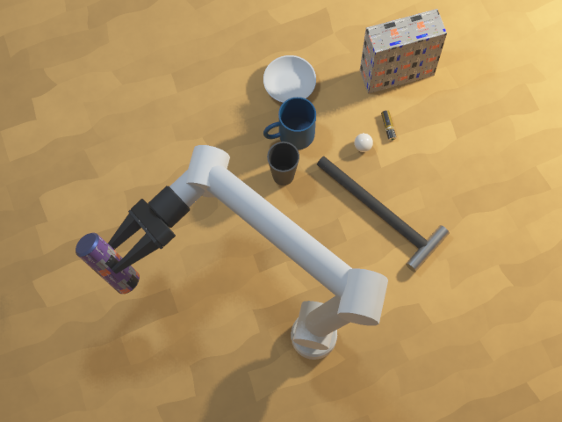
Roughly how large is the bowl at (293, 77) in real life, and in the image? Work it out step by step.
True span ≈ 11.3 cm
Opposite edges: (263, 83), (314, 73)
Apparent span = √((314 − 263)² + (83 − 73)²) = 52 px
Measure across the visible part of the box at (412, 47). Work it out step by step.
True span ≈ 18.8 cm
Opposite edges: (361, 62), (445, 39)
Apparent span = √((445 − 361)² + (62 − 39)²) = 87 px
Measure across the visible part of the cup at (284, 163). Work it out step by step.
True span ≈ 5.9 cm
Opposite edges: (269, 163), (297, 163)
Apparent span = 297 − 269 = 28 px
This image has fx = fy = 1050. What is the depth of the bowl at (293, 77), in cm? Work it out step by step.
Depth = focal length × true span ÷ apparent span = 1050 × 11.3 ÷ 52 = 228.2 cm
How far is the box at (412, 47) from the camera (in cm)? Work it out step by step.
Depth = focal length × true span ÷ apparent span = 1050 × 18.8 ÷ 87 = 226.9 cm
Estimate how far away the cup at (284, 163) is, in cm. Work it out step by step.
Depth = focal length × true span ÷ apparent span = 1050 × 5.9 ÷ 28 = 221.2 cm
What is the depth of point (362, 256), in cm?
218.1
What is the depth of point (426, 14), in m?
2.144
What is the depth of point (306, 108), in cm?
222.0
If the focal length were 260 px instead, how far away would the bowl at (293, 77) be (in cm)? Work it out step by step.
Depth = focal length × true span ÷ apparent span = 260 × 11.3 ÷ 52 = 56.5 cm
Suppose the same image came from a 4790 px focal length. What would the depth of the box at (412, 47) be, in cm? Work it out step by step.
Depth = focal length × true span ÷ apparent span = 4790 × 18.8 ÷ 87 = 1035.1 cm
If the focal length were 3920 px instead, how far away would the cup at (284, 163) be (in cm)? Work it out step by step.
Depth = focal length × true span ÷ apparent span = 3920 × 5.9 ÷ 28 = 826.0 cm
